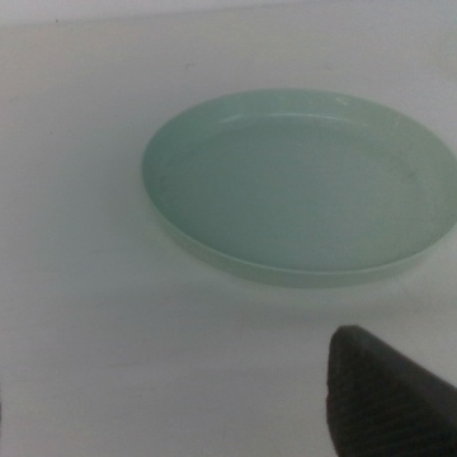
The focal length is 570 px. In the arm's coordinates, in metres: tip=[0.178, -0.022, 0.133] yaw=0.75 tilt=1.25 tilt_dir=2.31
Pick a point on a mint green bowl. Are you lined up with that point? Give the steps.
Mint green bowl: at (304, 184)
Going straight down, the gripper lands: below the picture
Gap right in the picture ≈ 0.095 m
Gap up in the picture ≈ 0.223 m
Picture right, in the arm's axes = (cos(yaw), sin(yaw)) = (cos(0.75), sin(0.75)) = (0.732, 0.682)
Picture up, in the arm's axes = (-sin(yaw), cos(yaw)) = (-0.682, 0.732)
Move = gap right · picture right + gap up · picture up = 0.095 · (0.732, 0.682) + 0.223 · (-0.682, 0.732) = (-0.083, 0.228) m
New position = tip + move = (0.178, -0.022) + (-0.083, 0.228) = (0.095, 0.206) m
Length of the move = √((-0.083)² + 0.228²) = 0.243 m
Lined up (within 0.02 m)? 0.243 ≥ 0.02, so no
